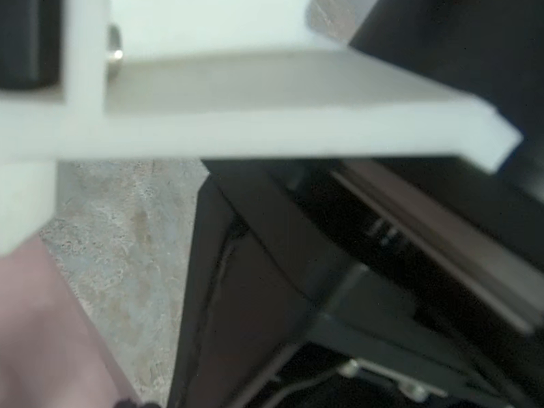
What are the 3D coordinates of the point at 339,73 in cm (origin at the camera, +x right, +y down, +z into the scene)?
(0.9, -1.7, 6.9)

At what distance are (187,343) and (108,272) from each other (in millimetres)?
115

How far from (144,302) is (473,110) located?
7.34 inches

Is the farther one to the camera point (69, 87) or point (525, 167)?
point (525, 167)

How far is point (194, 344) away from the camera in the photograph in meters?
0.106

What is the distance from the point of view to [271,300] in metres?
0.083

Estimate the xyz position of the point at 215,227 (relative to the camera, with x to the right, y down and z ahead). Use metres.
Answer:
(-0.013, 0.005, 0.100)

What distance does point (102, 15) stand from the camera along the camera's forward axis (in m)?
0.044

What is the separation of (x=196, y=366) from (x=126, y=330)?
0.117m

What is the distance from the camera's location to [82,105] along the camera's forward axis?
47mm

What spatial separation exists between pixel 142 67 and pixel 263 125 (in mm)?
20

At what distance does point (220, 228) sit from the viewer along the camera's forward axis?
0.099 meters

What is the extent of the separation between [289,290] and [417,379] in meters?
0.031

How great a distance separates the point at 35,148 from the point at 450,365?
0.268 feet

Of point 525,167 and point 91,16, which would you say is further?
point 525,167

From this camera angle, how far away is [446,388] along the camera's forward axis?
10.0 cm

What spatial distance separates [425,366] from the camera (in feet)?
0.309

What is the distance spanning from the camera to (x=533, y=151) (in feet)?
0.241

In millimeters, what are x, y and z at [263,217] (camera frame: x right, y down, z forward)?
(-2, 2, 87)

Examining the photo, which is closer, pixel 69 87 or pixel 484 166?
pixel 69 87

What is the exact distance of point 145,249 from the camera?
228mm
